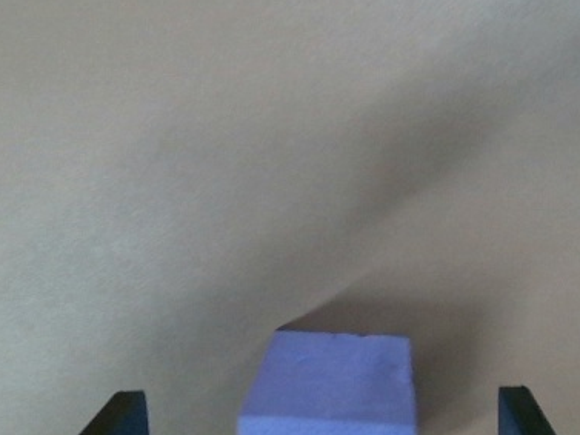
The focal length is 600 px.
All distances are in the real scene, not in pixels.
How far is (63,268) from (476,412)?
18.7 centimetres

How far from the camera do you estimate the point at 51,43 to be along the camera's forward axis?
24.1 cm

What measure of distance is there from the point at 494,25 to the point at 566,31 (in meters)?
0.027

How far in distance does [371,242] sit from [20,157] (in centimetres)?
14.7

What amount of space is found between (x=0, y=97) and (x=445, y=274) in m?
0.193

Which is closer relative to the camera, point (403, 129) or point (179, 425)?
point (403, 129)

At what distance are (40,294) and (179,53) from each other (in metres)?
0.121

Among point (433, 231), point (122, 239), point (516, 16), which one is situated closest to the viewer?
point (516, 16)

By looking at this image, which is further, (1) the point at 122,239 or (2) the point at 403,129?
(1) the point at 122,239

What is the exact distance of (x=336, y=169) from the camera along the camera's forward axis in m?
0.235

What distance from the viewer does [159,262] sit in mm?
258

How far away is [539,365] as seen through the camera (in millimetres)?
243

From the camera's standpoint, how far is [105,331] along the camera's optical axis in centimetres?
27.1

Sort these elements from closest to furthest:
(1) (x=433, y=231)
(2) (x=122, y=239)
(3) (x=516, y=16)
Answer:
(3) (x=516, y=16)
(1) (x=433, y=231)
(2) (x=122, y=239)

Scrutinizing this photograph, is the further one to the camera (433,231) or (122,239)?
(122,239)

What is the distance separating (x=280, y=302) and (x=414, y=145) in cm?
8.6

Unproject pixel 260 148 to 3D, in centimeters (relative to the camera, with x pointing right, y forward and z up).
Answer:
(-1.1, 23.8, 2.8)

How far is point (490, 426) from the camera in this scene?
255 millimetres

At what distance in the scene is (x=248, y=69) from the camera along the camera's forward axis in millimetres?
231

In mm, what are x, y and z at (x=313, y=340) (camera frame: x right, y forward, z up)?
(10, 250, -51)

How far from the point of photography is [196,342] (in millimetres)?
266

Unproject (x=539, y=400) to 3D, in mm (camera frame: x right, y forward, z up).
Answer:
(106, 248, -79)

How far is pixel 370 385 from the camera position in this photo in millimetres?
221
